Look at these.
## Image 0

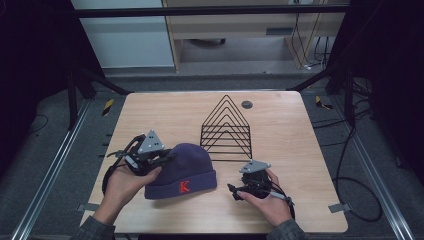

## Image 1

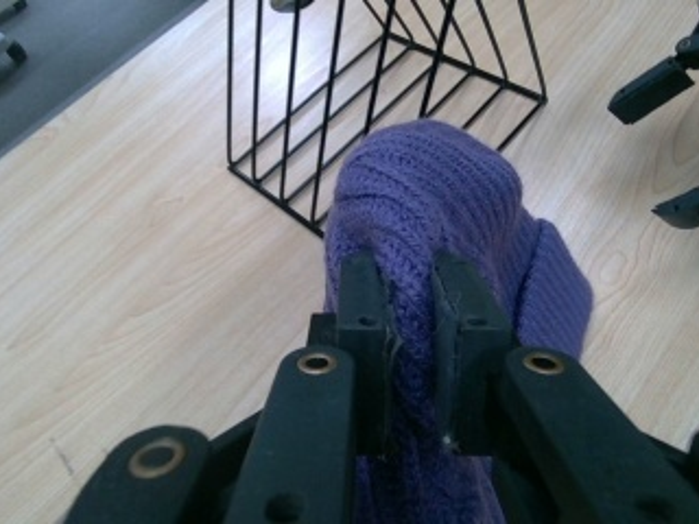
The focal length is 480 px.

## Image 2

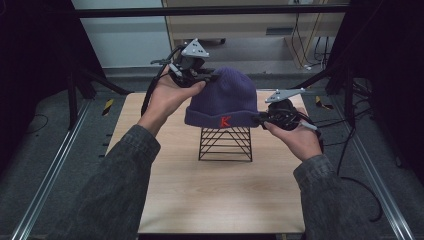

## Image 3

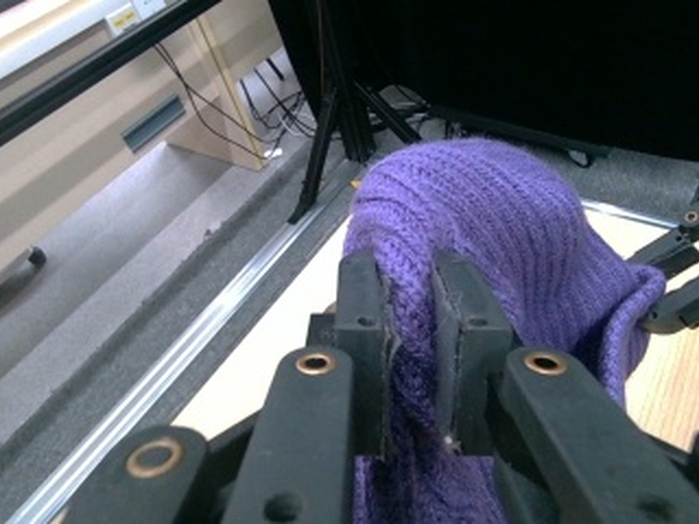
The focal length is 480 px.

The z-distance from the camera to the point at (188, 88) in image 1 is 43 centimetres.
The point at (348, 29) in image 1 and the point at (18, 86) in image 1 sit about 155 centimetres from each other.
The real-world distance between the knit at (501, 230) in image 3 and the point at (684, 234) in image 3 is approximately 15 centimetres.
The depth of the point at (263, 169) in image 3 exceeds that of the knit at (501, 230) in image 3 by 161 centimetres.
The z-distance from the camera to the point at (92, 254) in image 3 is 163 centimetres.
